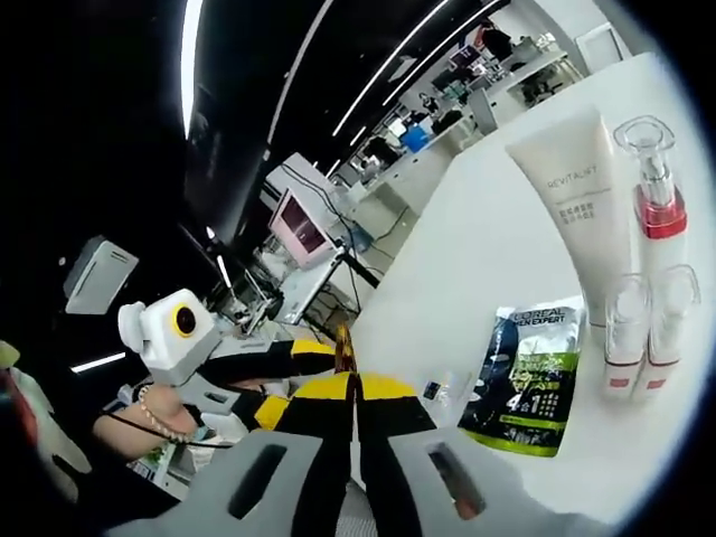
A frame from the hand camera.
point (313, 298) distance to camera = 623 millimeters
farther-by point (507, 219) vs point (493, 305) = 91 millimeters
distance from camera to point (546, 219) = 272 millimeters
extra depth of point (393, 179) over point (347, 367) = 2704 millimeters
